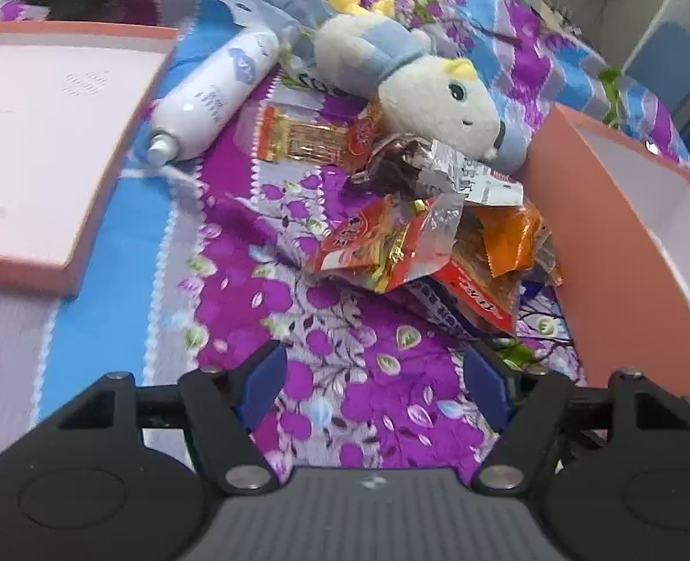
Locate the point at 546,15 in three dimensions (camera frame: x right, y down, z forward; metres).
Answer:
(0.783, -1.040, 1.320)

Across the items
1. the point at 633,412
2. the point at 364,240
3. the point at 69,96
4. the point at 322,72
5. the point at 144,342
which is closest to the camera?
the point at 633,412

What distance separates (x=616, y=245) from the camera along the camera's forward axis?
300mm

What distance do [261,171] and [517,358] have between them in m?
0.26

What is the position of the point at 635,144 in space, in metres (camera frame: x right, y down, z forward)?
(0.365, -0.167, 0.431)

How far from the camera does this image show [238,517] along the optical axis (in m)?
0.05

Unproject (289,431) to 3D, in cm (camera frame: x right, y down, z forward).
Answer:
(-3.2, 8.4, 22.9)

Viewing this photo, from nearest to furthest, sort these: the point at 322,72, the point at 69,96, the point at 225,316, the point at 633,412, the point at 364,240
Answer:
the point at 633,412 < the point at 225,316 < the point at 364,240 < the point at 69,96 < the point at 322,72

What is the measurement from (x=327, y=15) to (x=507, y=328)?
41.7 cm

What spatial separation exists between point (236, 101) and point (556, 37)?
0.66m

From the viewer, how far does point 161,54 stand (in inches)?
16.36

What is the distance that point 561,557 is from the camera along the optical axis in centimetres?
4.2

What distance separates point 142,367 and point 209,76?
0.829ft

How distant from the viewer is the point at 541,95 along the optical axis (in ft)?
2.20

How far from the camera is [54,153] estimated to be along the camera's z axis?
29.0 centimetres

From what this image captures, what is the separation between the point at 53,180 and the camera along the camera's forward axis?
275 mm

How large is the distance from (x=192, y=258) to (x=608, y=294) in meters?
0.32

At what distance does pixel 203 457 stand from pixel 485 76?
705 mm

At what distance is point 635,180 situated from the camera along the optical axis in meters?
0.47

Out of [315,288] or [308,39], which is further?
[308,39]

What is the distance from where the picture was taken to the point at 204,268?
282 mm

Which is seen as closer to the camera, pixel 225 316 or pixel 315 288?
pixel 225 316

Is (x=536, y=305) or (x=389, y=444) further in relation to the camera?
(x=536, y=305)
